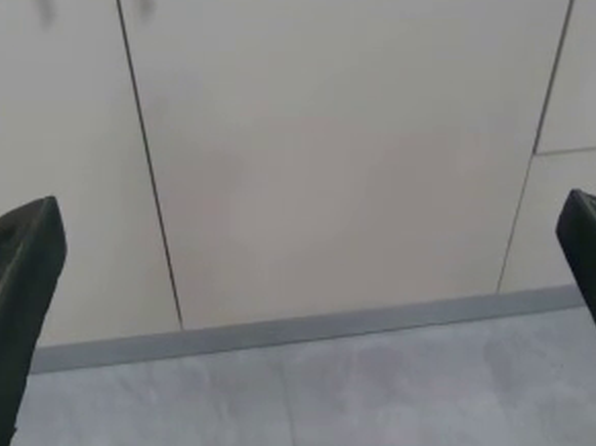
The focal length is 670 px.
Q: What's the camera depth reading for the spot at column 400, row 80?
A: 653 mm
Q: What's the camera depth reading for the spot at column 222, row 365?
A: 962 mm
Q: What's the camera depth reading for the spot at column 465, row 183?
A: 758 mm
Q: What's the camera depth reading for the spot at column 318, row 195?
A: 734 mm
Q: What's the camera depth reading for the spot at column 99, row 197?
A: 684 mm
Q: What's the camera depth reading for the spot at column 103, row 189?
A: 677 mm
